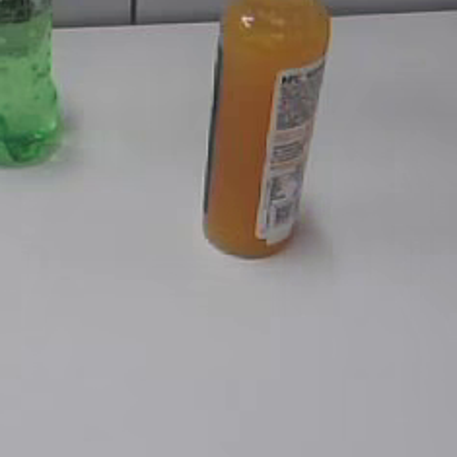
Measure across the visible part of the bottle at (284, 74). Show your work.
Real size ~ 5.0 cm
Edge pixels: (217, 63), (322, 81)
Size in the image = sqrt((322 - 217)**2 + (81 - 63)**2) = 107 px
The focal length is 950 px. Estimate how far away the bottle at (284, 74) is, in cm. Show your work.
Depth = focal length * real size / size in the image = 950 * 5.0 / 107 = 44.4 cm
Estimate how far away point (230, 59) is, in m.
0.443
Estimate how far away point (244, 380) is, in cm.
46.3
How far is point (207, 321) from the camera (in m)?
0.490
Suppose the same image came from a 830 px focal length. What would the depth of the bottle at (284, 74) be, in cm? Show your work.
Depth = focal length * real size / size in the image = 830 * 5.0 / 107 = 38.8 cm
